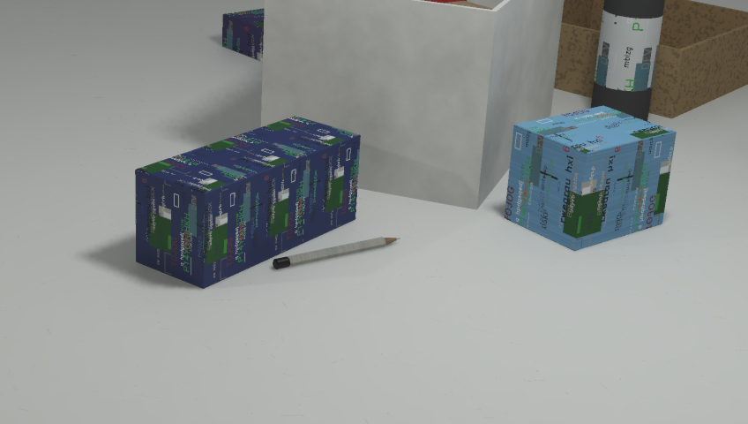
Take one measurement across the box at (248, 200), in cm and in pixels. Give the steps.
True size ≈ 9.8 cm
Edges: (228, 139), (268, 258)
Size in pixels = √((268 - 228)² + (258 - 139)²) = 126 px
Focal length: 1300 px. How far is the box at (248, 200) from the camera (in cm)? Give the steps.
Distance from the camera = focal length × true size / size in pixels = 1300 × 9.8 / 126 = 101.1 cm
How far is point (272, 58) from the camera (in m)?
1.116
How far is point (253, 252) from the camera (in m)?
0.961
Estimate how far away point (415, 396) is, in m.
0.803
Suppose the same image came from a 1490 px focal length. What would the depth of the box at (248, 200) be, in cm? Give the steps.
Distance from the camera = focal length × true size / size in pixels = 1490 × 9.8 / 126 = 115.9 cm
